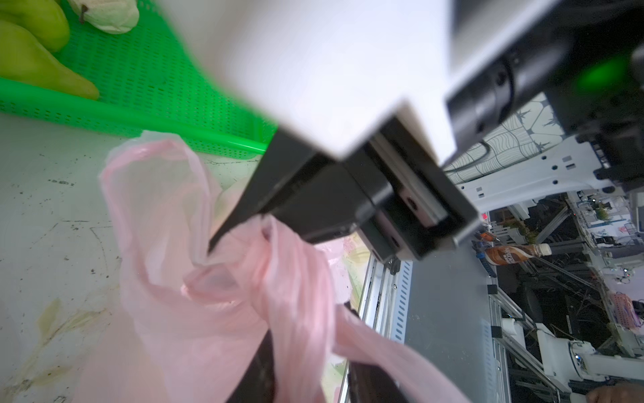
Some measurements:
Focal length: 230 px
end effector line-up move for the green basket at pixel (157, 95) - 23.1 centimeters to the left; 6.1 centimeters up
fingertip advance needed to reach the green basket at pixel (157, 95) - 29.2 centimeters
